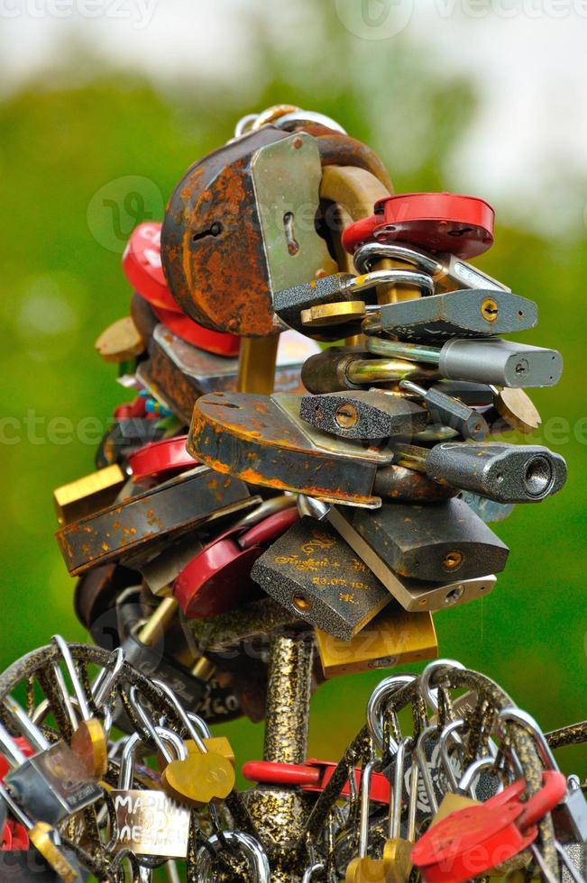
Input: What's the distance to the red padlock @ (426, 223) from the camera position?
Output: roughly 0.819 m
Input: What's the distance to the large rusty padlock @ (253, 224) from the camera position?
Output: roughly 0.908 m
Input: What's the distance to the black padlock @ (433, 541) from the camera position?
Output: roughly 0.787 m
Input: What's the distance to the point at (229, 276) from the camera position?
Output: roughly 0.907 m
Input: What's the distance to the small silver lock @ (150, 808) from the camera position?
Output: roughly 0.773 m
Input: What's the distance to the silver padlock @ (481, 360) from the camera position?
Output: roughly 0.768 m
